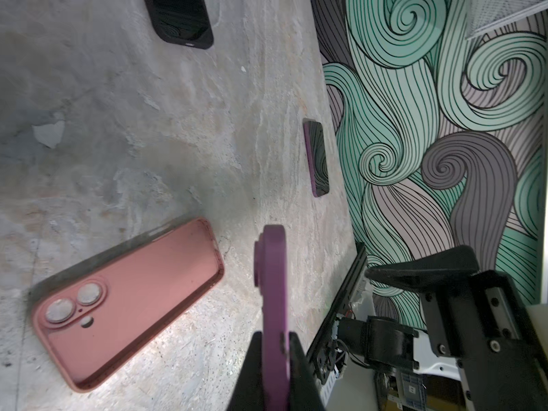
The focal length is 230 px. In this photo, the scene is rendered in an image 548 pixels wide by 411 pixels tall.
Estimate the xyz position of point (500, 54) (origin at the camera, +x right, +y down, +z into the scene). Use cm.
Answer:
(45.1, -28.0, 46.6)

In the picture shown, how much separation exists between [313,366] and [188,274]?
1.051 ft

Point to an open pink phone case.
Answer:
(128, 302)

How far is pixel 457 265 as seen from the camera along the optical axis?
17.5 cm

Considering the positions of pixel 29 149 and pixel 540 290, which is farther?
pixel 540 290

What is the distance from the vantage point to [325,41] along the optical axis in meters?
0.625

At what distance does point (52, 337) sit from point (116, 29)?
0.771ft

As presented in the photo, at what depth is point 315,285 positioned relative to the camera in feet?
1.509

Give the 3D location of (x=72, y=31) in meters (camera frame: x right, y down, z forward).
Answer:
(-0.155, -0.125, 0.181)

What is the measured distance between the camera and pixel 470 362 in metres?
0.172

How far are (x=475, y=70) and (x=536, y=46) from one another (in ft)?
0.282

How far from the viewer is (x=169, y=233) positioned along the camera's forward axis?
0.737ft

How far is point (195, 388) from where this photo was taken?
0.776ft

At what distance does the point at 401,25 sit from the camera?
53.4cm

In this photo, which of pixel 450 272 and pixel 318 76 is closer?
pixel 450 272

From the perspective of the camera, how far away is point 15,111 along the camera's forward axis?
0.501 ft

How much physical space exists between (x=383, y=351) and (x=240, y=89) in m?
0.469

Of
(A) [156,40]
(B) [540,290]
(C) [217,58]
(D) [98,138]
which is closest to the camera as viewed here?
(D) [98,138]
